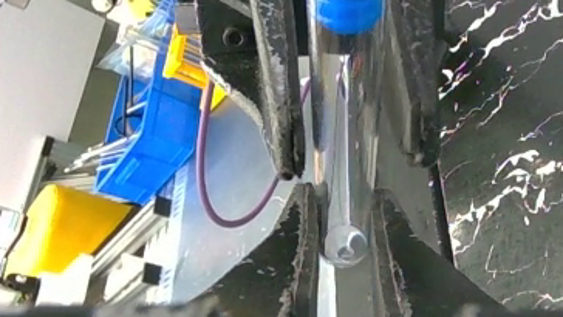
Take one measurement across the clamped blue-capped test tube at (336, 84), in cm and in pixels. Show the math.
Physical size ≈ 1.3 cm
Opposite edges: (311, 84), (381, 84)
Apparent size = 381 − 311 = 70 px
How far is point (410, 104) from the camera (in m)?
0.12
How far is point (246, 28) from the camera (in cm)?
16.6
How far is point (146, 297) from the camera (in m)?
0.84
